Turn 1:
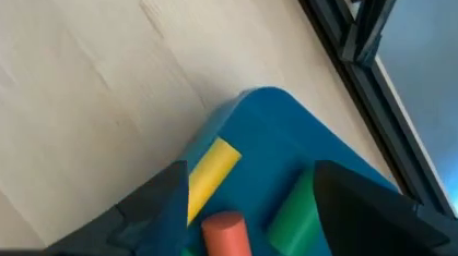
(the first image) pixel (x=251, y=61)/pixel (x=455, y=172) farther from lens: pixel (x=455, y=172)
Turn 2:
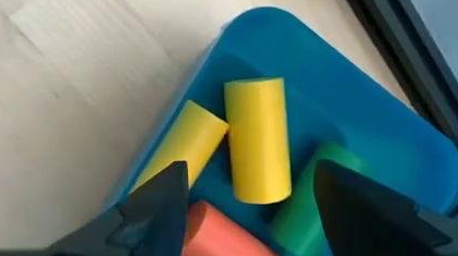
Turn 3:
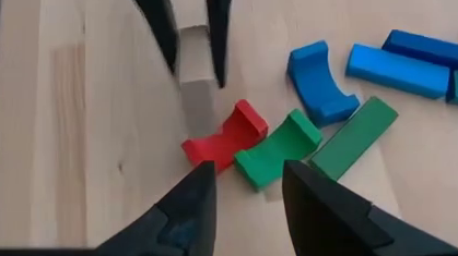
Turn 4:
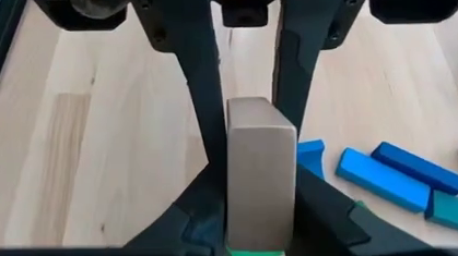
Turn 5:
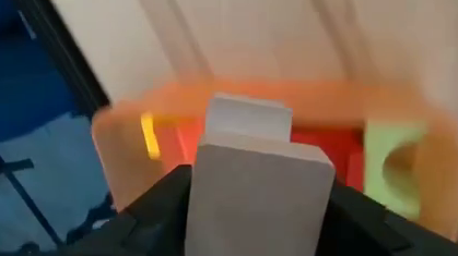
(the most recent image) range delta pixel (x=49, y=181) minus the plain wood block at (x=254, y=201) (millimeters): 1607
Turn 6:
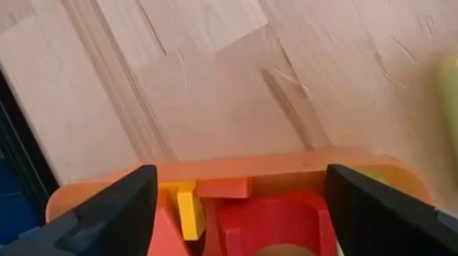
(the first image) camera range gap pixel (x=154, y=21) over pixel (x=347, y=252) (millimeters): 147
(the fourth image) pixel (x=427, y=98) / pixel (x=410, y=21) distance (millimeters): 242
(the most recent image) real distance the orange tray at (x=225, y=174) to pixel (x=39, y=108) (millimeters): 156
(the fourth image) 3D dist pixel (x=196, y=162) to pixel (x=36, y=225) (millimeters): 138
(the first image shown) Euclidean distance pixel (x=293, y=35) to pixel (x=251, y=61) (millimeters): 38
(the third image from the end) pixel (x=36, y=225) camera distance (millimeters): 277
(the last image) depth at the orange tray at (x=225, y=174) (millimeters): 188
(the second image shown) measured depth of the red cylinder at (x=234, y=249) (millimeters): 178
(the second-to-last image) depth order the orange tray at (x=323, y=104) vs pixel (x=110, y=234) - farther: orange tray at (x=323, y=104)
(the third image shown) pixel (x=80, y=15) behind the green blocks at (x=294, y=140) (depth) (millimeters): 69
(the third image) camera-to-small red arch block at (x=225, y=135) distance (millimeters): 281
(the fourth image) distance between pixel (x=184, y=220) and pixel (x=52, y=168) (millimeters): 273
